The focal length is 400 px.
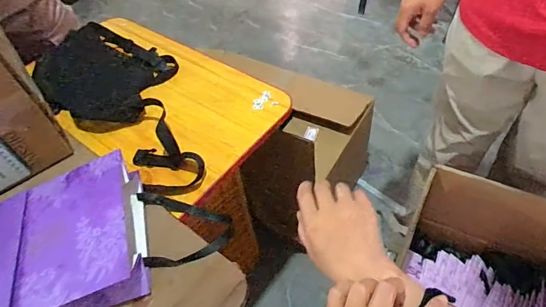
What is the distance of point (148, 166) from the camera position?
0.691m

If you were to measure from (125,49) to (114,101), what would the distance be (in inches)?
6.37

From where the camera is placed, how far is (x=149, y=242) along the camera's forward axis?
571 millimetres

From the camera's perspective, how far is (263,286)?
1146 millimetres

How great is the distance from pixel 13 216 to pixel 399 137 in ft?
4.177

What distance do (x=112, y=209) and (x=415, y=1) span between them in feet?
2.033

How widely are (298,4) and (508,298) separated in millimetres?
1862

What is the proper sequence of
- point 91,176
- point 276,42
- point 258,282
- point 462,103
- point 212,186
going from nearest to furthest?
point 91,176 → point 212,186 → point 462,103 → point 258,282 → point 276,42

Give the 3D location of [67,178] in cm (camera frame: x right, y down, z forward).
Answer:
(-30.5, 3.7, 60.1)

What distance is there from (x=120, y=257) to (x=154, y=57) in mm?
496

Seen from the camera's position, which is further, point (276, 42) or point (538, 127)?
point (276, 42)

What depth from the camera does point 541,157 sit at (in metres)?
0.728

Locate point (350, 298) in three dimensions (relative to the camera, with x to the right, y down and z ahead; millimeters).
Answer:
(68, 125, 341)

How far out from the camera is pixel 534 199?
0.820 m

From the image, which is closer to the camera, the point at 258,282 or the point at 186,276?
the point at 186,276

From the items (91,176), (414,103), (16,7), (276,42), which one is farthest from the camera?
(276,42)

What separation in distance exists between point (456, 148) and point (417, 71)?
89.5 centimetres

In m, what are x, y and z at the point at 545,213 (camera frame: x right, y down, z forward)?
(0.570, 0.125, 0.811)

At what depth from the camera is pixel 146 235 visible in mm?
583

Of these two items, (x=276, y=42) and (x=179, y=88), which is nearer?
(x=179, y=88)

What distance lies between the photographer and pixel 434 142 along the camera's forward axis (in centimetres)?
86.8

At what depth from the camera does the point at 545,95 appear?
675 millimetres

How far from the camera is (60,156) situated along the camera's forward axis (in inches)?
26.80
